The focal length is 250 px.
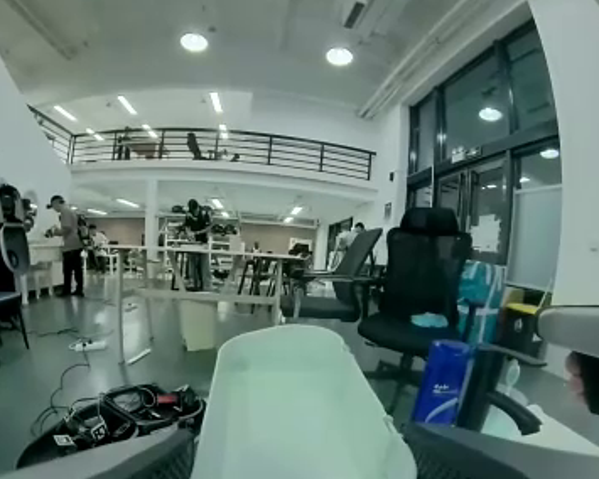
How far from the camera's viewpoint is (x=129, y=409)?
2.561ft

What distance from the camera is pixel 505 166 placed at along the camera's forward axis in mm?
3034

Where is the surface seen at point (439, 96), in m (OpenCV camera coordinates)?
(2.722, -2.960, 4.670)

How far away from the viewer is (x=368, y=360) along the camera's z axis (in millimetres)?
1634

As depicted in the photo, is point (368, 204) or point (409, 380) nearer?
point (409, 380)

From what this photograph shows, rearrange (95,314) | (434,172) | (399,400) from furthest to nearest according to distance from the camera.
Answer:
(434,172), (95,314), (399,400)

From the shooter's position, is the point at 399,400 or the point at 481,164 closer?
the point at 399,400

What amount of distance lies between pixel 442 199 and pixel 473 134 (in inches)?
48.56

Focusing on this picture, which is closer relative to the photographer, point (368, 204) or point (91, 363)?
point (91, 363)

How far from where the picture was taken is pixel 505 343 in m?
1.967

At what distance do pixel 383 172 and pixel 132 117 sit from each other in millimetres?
6683

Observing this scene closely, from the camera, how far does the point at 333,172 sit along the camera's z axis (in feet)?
20.025

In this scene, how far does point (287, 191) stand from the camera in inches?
234.91

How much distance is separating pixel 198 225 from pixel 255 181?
1750 mm

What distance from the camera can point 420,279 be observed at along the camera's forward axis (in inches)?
55.95

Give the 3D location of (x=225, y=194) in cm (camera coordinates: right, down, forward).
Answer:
(-176.6, -111.4, 614.4)

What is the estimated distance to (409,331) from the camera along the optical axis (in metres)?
1.105

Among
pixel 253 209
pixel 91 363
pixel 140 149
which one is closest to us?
pixel 91 363

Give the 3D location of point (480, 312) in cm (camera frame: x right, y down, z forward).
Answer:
(161.9, 57.4, 193.4)

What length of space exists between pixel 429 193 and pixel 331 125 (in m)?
2.977

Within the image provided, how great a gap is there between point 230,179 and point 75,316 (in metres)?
4.112

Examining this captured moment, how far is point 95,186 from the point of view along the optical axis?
16.873ft

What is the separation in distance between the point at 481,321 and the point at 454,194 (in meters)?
2.788
